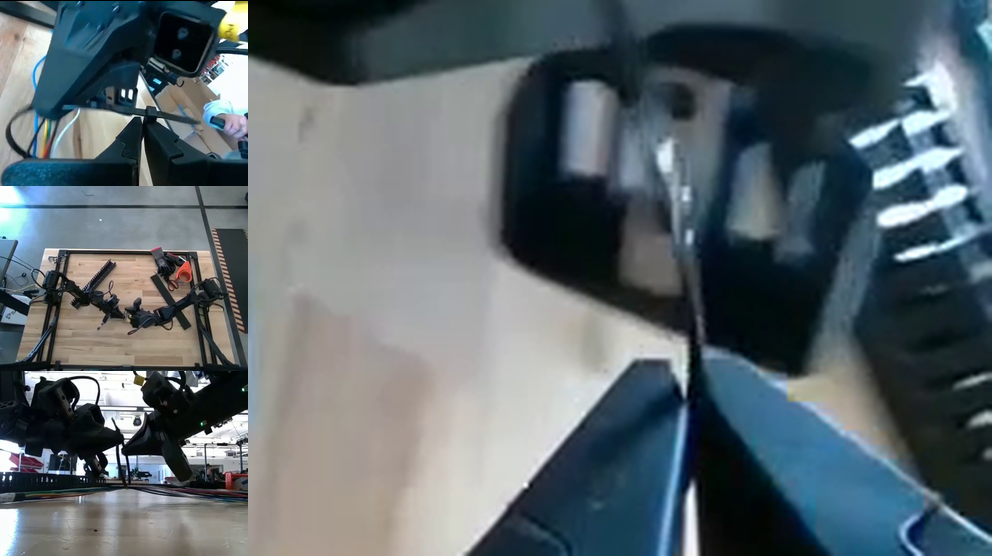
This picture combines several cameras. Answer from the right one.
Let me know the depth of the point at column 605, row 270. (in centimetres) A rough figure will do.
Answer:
18 centimetres
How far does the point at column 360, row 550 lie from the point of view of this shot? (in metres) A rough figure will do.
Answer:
0.19 metres
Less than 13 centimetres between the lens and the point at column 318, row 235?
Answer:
no
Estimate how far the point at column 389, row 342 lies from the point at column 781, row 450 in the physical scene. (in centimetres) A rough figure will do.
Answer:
13 centimetres
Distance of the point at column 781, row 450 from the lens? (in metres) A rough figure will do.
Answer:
0.08 metres
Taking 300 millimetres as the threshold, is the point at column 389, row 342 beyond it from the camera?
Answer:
no
